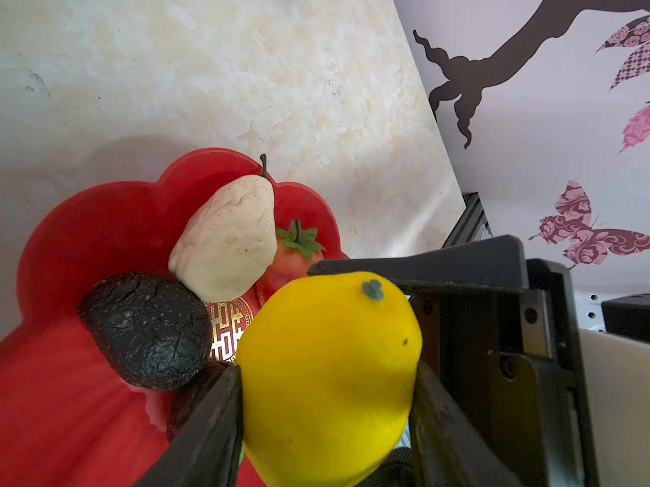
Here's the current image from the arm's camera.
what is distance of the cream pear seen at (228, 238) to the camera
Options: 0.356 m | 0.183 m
0.183 m

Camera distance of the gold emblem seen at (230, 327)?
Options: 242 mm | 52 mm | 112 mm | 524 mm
242 mm

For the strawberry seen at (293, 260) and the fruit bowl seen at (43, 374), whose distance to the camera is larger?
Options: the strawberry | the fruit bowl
the strawberry

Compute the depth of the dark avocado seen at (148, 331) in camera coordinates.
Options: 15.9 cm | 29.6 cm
15.9 cm

